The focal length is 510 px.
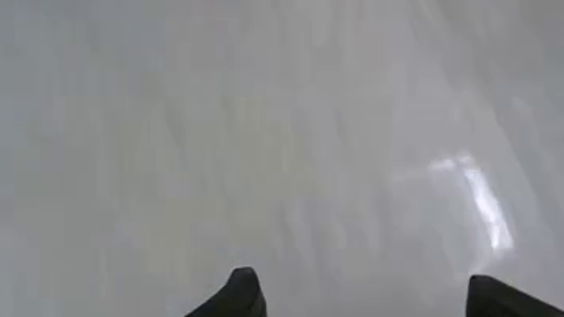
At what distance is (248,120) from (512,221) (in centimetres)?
12.1

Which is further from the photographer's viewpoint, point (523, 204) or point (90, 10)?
point (90, 10)

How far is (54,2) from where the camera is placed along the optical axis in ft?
0.896

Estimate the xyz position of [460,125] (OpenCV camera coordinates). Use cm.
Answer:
(7.6, -1.4, 21.2)

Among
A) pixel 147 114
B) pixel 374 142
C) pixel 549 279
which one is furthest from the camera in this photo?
pixel 147 114

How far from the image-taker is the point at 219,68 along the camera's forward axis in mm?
243

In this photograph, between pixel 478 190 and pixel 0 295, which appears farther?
pixel 0 295

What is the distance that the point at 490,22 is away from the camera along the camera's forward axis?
0.730 feet

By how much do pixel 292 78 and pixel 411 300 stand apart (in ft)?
0.363

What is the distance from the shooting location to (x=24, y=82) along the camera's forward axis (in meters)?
0.263

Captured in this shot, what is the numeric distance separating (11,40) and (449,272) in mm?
240

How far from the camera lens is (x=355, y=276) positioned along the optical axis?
0.202m

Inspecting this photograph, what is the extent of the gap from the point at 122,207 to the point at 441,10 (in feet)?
0.553

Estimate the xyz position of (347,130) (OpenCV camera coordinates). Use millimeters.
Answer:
(29, -12, 221)

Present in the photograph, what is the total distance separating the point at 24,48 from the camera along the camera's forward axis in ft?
0.882

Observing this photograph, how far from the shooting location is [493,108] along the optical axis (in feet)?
0.692

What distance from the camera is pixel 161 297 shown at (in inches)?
8.51

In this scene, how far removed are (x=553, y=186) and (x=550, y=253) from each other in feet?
0.089

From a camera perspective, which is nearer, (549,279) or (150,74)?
(549,279)

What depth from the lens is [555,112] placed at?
8.07 inches

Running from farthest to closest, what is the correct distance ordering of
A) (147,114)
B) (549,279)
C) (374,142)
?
1. (147,114)
2. (374,142)
3. (549,279)

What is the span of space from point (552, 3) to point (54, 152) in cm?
23.6

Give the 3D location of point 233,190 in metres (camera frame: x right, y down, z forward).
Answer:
(-0.021, 0.014, 0.224)
